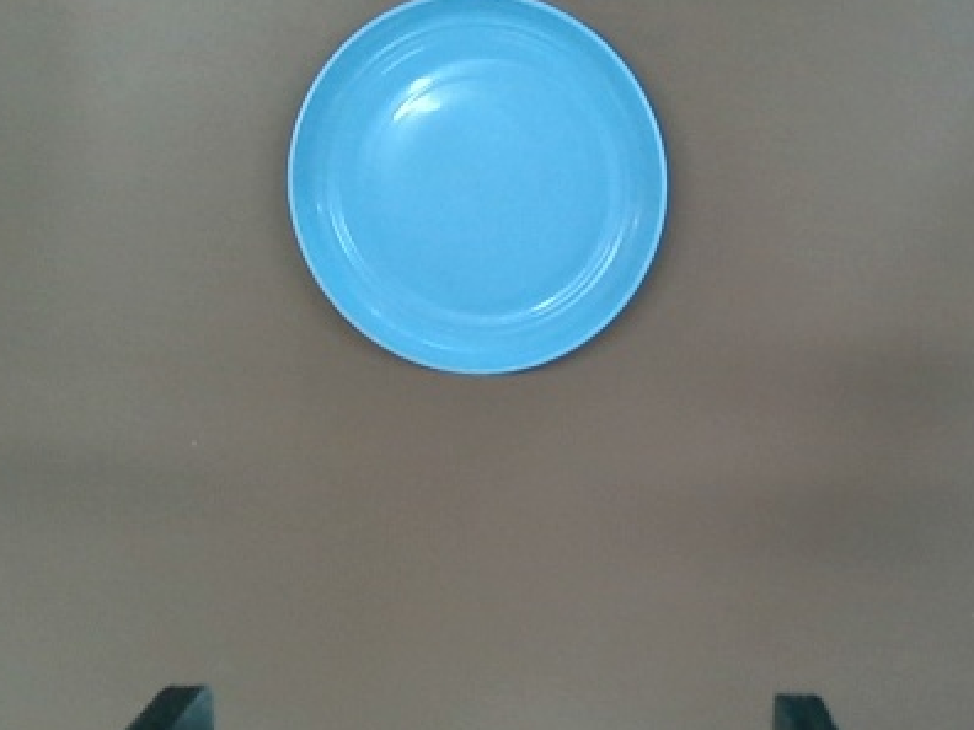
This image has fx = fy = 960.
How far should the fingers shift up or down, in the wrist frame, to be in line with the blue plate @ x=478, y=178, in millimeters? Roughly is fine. 122 mm up
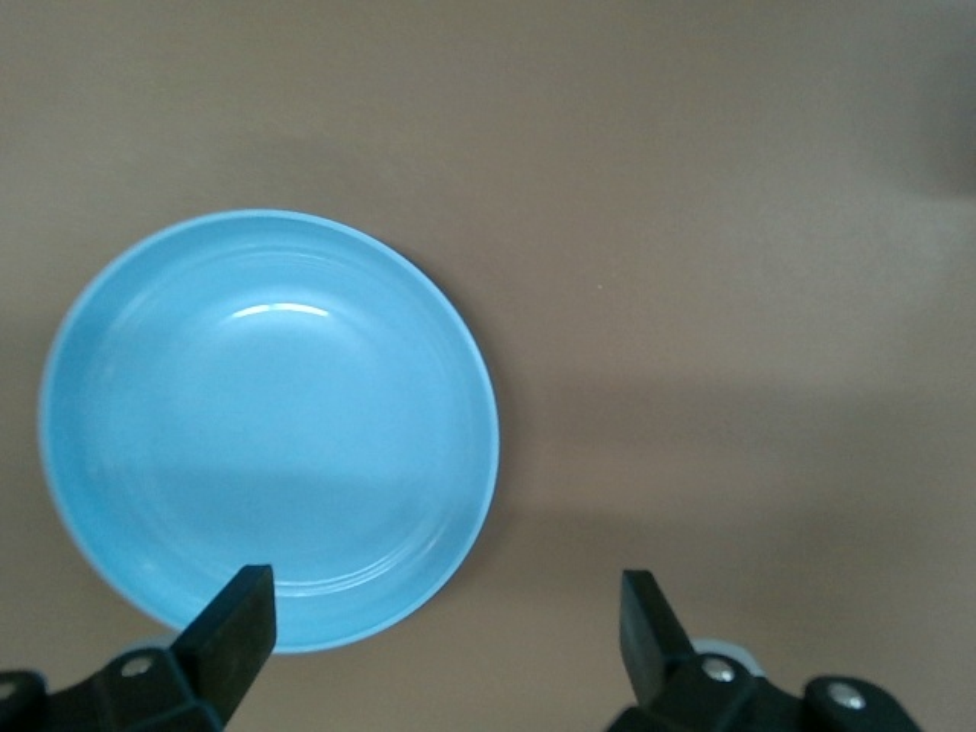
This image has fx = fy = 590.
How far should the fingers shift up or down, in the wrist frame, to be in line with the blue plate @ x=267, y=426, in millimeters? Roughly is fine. 19 mm up
